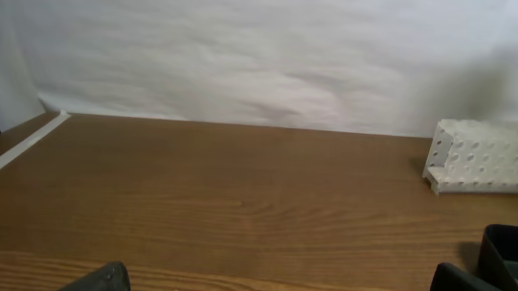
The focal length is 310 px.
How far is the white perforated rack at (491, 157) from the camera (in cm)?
44.5
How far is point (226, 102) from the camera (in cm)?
63.2
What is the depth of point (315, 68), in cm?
58.0
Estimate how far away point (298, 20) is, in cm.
54.3
